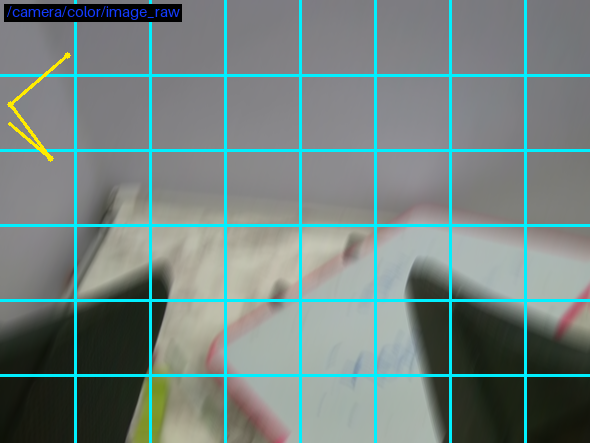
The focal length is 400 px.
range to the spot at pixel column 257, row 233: 680 mm.
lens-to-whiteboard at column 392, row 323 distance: 451 mm.
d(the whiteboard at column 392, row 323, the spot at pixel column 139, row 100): 466 mm.
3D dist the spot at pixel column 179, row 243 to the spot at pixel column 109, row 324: 562 mm.
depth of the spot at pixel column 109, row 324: 105 mm.
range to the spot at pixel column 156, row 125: 617 mm.
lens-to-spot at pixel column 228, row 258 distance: 635 mm.
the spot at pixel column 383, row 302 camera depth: 490 mm.
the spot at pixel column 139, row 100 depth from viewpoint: 587 mm.
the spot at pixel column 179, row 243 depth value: 650 mm.
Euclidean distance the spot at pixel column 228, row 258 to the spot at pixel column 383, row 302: 263 mm.
